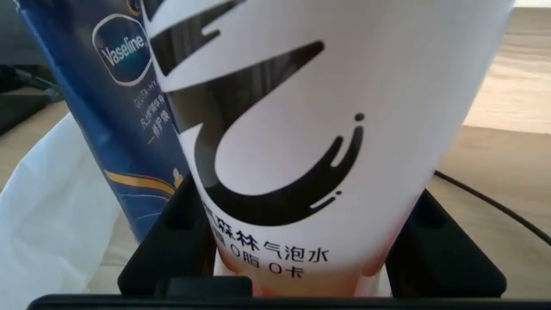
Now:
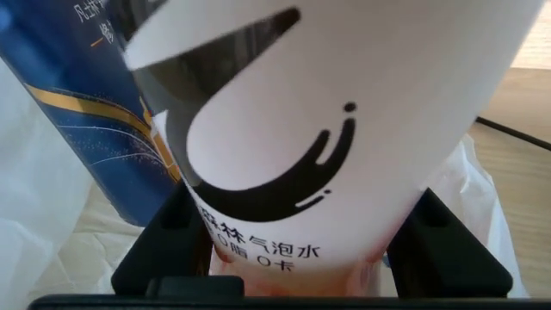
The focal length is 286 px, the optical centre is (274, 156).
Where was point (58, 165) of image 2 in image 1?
[94, 211]
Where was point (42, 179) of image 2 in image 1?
[83, 223]
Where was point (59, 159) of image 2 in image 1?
[96, 206]
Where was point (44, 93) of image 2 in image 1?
[115, 175]
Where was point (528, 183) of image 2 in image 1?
[472, 232]
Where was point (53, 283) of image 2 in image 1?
hidden
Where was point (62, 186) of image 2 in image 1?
[95, 227]
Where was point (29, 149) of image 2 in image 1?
[77, 200]
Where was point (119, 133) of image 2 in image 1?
[157, 198]
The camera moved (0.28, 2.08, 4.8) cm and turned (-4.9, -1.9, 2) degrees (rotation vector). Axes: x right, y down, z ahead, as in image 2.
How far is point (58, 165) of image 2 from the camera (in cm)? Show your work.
In image 1: (94, 211)
Lens distortion: small
Corrected for the turn = (94, 211) rotated by (4.9, 1.9, -2) degrees = (111, 191)
Shift in x = 111 - 58 = 53 px
Pixels from centre = 111 - 274 = -163 px
Depth = (focal length × move right - pixels from centre × move ahead) / shift = (286 × 0.28 - (-163) × 4.8) / 53 = (80.08 - (-782.4)) / 53 = 862.48 / 53 = 16.3 cm
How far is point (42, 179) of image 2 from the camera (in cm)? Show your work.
In image 1: (83, 223)
Lens distortion: small
Corrected for the turn = (83, 223) rotated by (4.9, 1.9, -2) degrees = (101, 203)
Shift in x = 101 - 42 = 59 px
Pixels from centre = 101 - 274 = -173 px
Depth = (focal length × move right - pixels from centre × move ahead) / shift = (286 × 0.28 - (-173) × 4.8) / 59 = (80.08 - (-830.4)) / 59 = 910.48 / 59 = 15.4 cm
